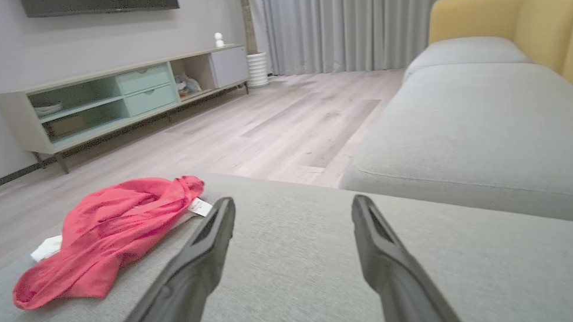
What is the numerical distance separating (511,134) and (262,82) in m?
3.14

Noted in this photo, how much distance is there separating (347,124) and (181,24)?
1.96 metres

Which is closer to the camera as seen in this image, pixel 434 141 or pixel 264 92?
pixel 434 141

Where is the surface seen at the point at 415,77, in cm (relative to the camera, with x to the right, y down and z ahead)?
(53.4, -34.2, 121.6)

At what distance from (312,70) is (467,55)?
2.48 metres

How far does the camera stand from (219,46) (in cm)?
285.5

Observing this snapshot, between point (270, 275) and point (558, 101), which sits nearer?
point (270, 275)

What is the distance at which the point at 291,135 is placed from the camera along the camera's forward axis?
6.014 feet

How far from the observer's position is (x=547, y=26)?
1.36 m

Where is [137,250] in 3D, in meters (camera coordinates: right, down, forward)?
(-0.174, 0.105, 0.333)

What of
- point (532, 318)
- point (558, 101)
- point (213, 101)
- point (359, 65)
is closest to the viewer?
point (532, 318)

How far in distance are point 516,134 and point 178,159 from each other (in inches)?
62.47

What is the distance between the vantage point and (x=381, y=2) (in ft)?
10.71

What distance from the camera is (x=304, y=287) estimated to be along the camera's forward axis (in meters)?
0.27

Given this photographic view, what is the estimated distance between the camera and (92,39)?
2.15m

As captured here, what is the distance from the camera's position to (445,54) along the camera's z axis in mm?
1706

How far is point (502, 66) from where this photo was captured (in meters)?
1.16

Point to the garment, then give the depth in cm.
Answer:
(106, 235), 34.1 cm
